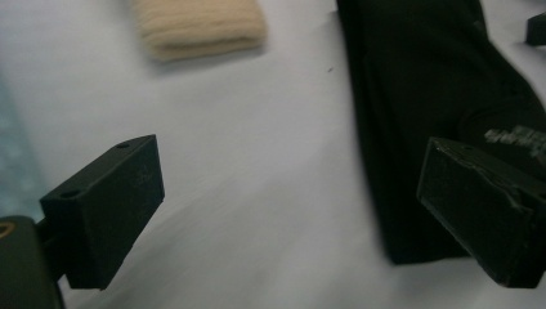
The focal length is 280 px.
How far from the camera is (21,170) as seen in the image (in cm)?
12.0

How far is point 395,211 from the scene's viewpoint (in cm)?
13.0

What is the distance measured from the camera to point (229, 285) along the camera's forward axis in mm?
114

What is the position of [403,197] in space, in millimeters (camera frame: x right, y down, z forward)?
(62, 20, 132)

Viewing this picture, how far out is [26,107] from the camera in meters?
0.136

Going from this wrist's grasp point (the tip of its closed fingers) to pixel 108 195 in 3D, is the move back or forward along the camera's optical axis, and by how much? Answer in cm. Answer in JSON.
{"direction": "back", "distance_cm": 4.6}

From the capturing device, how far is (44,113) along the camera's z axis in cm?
13.7

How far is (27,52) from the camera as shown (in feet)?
0.495

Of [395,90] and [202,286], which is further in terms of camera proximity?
[395,90]

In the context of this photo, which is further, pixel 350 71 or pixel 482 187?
pixel 350 71

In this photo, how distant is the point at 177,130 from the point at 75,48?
0.080m

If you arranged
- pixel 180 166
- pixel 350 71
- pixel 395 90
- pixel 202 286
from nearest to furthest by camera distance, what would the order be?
pixel 202 286 < pixel 180 166 < pixel 395 90 < pixel 350 71

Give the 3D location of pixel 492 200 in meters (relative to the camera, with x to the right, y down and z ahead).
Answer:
(0.048, 0.010, 0.061)

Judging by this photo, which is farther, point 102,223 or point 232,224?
point 232,224

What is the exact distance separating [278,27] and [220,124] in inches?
3.47

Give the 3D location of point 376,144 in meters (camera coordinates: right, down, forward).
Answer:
(0.055, -0.005, 0.149)

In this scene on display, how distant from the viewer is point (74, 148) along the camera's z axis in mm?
131

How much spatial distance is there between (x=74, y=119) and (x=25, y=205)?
4.5cm

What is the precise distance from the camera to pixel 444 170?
2.97 inches

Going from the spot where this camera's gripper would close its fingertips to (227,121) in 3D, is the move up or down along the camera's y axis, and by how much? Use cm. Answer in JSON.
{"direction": "up", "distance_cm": 2.0}

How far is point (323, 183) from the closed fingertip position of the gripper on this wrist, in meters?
0.037

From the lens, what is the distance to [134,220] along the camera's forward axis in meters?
0.075

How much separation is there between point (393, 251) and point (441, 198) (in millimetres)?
62

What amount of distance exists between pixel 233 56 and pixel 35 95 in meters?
0.106

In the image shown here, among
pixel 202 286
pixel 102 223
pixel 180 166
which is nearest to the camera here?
pixel 102 223

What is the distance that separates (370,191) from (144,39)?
0.140 m

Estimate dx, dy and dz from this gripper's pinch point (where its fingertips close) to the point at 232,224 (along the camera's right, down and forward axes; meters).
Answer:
(-0.028, 0.030, 0.014)
